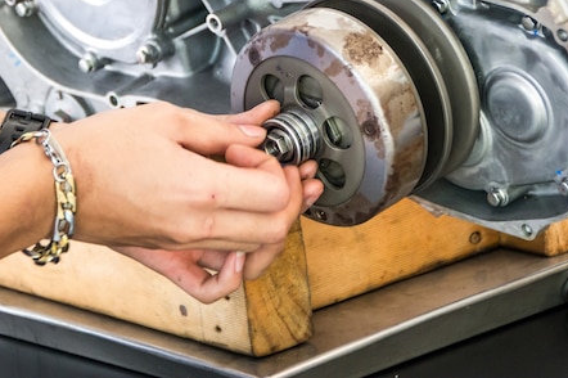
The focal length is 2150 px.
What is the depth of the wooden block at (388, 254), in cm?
152.9
